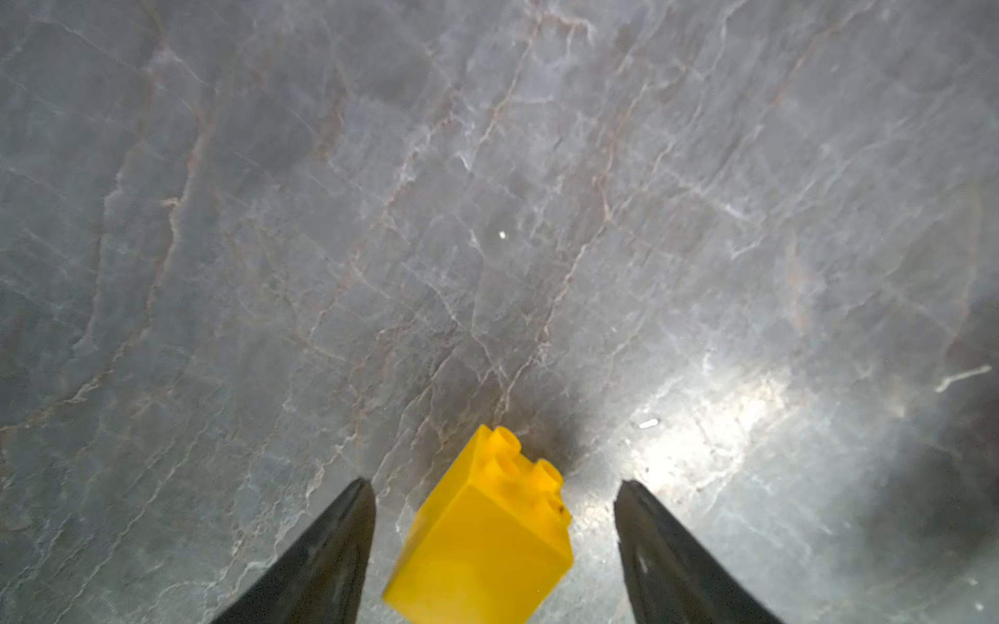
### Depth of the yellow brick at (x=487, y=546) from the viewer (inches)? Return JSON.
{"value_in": 3.2}

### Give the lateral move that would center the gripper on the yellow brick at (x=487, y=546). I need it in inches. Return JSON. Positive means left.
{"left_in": 0.1}

